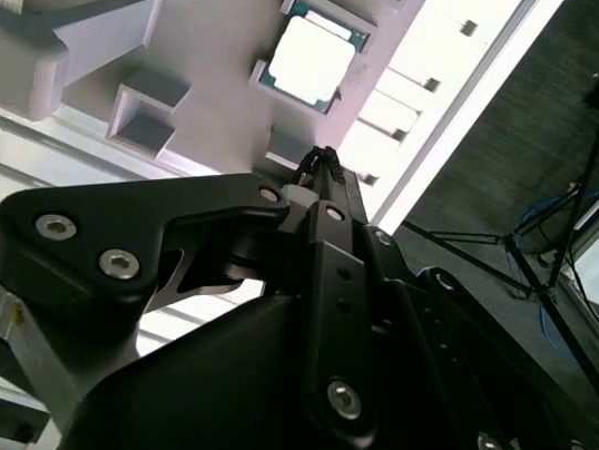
Input: What distance is the fixture at (x=212, y=13) from the camera at, in cm? Reply in plain English.
Output: The fixture at (x=212, y=13) has a depth from the camera of 26.3 cm.
Input: distance the fixture at (x=212, y=13) and point (x=139, y=5)
I need it in cm. Reply in plain English.
Output: Going straight from the fixture at (x=212, y=13) to point (x=139, y=5) covers 4.5 cm.
Input: Tell me how far into the scene the cpu at (x=313, y=60) sits, measured from the camera. I need it in cm. Reply in plain English.
Output: From where the picture was taken, the cpu at (x=313, y=60) is about 26.1 cm away.
Input: How much distance separates the camera from point (x=311, y=86), in cm? Reply in plain English.
Output: Point (x=311, y=86) has a depth from the camera of 27.1 cm.
Input: Point (x=139, y=5) is how far from the camera, in cm? Reply in plain English.
Output: Judging by eye, point (x=139, y=5) is 23.4 cm from the camera.
Input: Tell me how far into the scene point (x=97, y=276) sits, measured from the camera. I need it in cm. Reply in plain English.
Output: Point (x=97, y=276) appears at a camera distance of 7.2 cm.
Input: Please identify which of point (x=96, y=302) and point (x=351, y=173) is nearest the camera. Reply in plain English.
Output: The nearer to the camera, of point (x=96, y=302) and point (x=351, y=173), is point (x=96, y=302).
Input: How far off is point (x=351, y=173) from the cpu at (x=313, y=60), in cm? Reply in plain English.
Output: The 3D distance between the cpu at (x=313, y=60) and point (x=351, y=173) comes to 11.8 cm.
